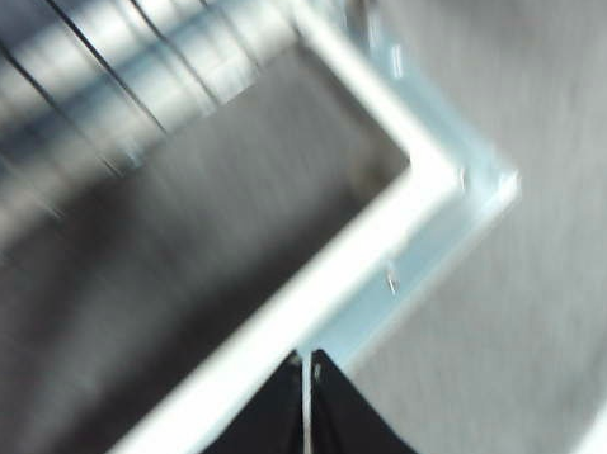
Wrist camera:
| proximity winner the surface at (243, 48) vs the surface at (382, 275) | the surface at (382, 275) |
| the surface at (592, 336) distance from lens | 31.5cm |
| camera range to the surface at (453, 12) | 34.0cm |
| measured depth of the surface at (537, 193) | 32.7cm |
